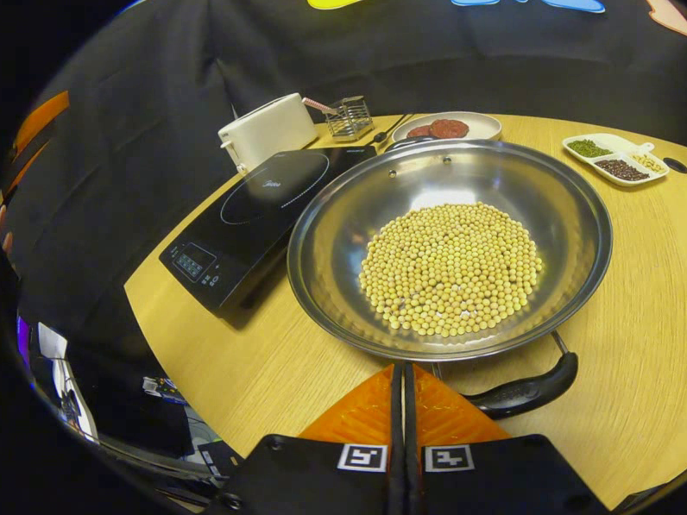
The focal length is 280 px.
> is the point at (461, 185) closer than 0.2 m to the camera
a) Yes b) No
b) No
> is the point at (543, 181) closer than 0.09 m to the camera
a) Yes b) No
b) No
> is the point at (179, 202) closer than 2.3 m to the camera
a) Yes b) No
a) Yes
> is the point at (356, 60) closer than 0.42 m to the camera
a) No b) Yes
a) No
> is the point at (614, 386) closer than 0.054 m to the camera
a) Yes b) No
b) No
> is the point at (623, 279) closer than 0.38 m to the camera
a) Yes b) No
a) Yes
